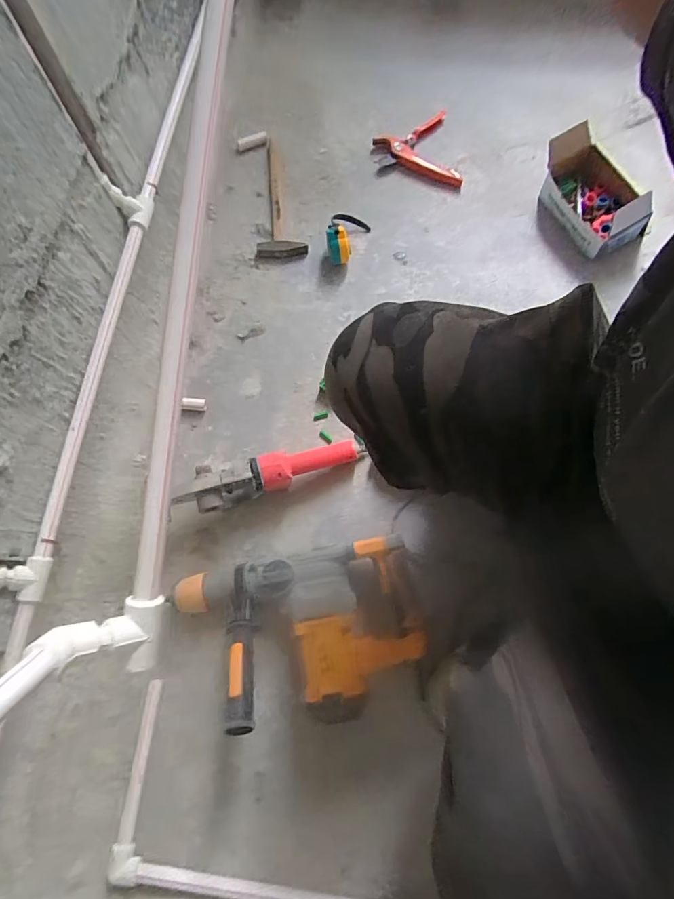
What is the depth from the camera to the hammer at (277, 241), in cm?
92.6
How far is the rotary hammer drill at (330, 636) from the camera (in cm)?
63.7
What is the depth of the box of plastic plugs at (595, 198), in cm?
84.6
